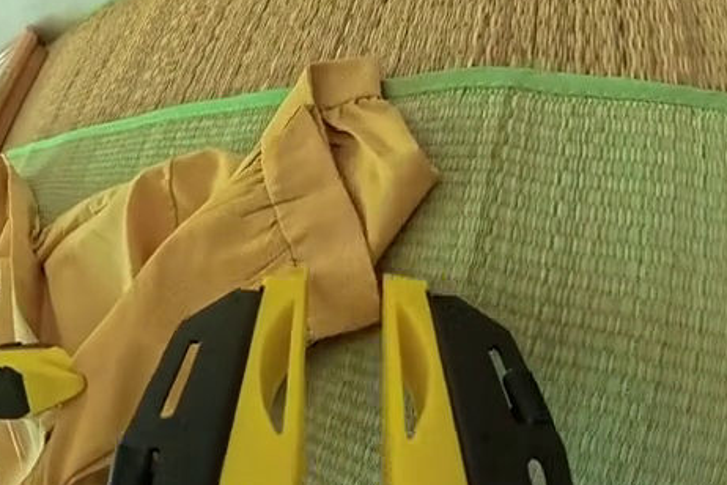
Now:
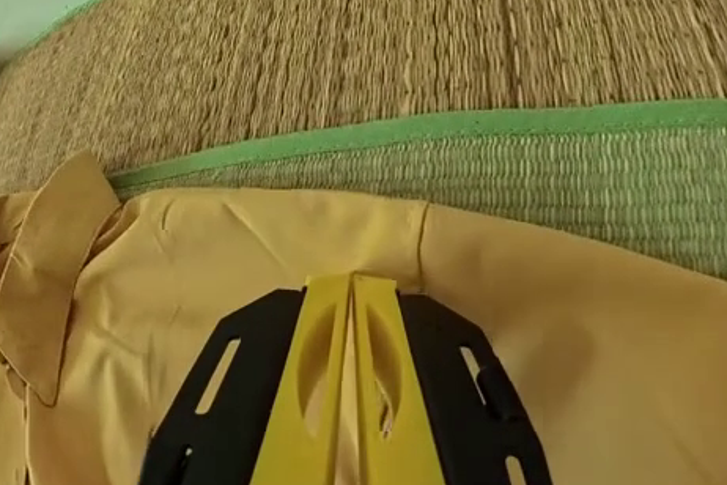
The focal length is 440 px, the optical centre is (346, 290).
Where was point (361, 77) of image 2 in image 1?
[250, 65]
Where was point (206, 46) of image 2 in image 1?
[181, 37]
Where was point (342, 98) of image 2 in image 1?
[236, 79]
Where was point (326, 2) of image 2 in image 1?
[253, 10]
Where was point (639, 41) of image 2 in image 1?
[428, 33]
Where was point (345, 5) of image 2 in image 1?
[261, 13]
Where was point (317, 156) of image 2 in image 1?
[209, 117]
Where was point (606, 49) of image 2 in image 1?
[400, 41]
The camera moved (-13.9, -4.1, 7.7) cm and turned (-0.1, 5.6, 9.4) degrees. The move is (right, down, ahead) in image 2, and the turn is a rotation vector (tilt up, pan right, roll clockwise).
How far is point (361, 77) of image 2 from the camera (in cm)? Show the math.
Same point in image 1: (250, 65)
Lens distortion: too large to triangulate
Depth ≈ 22.3 cm
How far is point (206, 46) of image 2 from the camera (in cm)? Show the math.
Same point in image 1: (181, 37)
Lens distortion: too large to triangulate
Depth ≈ 28.8 cm
